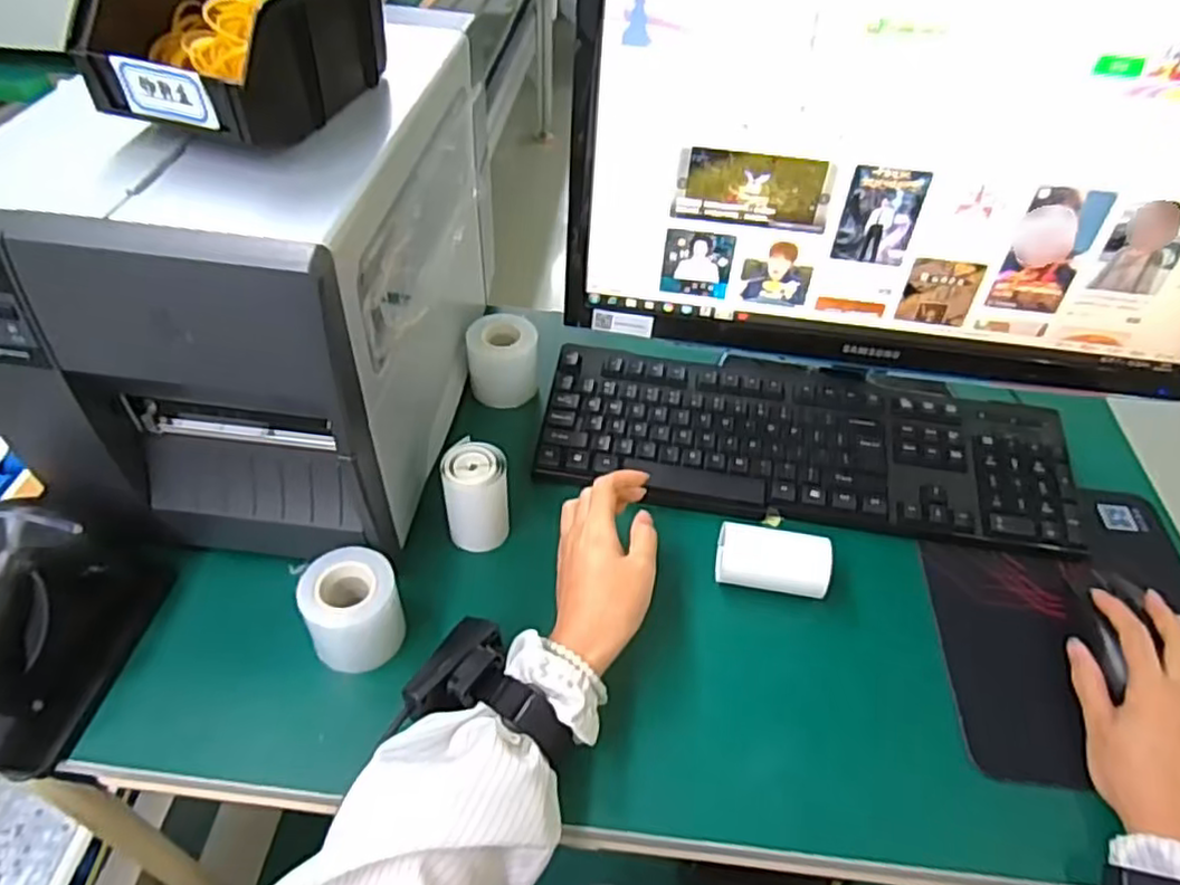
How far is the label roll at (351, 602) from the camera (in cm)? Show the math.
Endpoints: (351, 545), (351, 674)
Real size ≈ 8.6 cm
Size in pixels = 674 - 545 = 129 px
Focal length ≈ 740 px
Distance from the camera = focal length × real size / size in pixels = 740 × 8.6 / 129 = 49.3 cm
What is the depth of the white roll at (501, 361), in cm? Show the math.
Endpoints: (501, 313), (501, 409)
Real size ≈ 9.0 cm
Size in pixels = 409 - 313 = 96 px
Distance from the camera = focal length × real size / size in pixels = 740 × 9.0 / 96 = 69.4 cm
